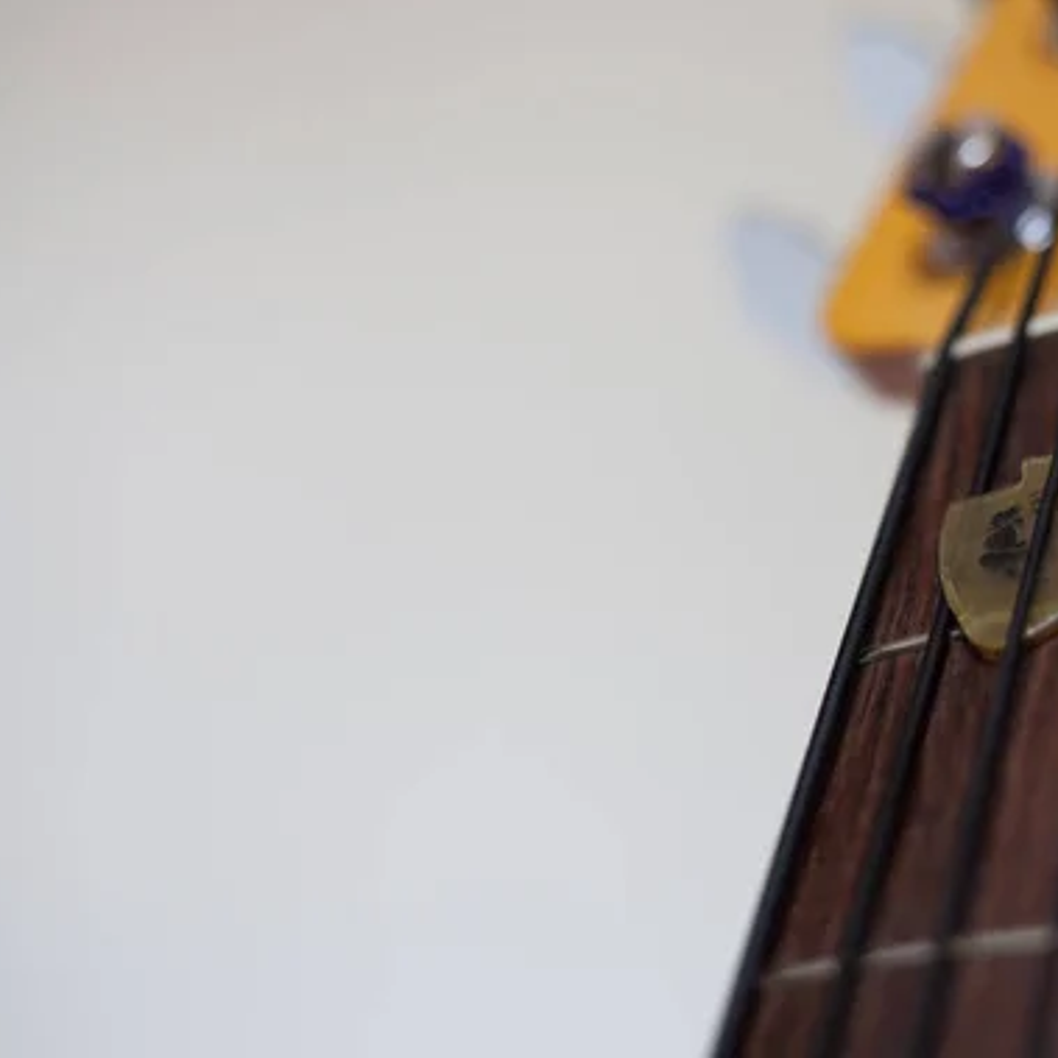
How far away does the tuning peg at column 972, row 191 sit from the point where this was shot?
roughly 0.391 m
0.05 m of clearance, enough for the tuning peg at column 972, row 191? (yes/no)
yes
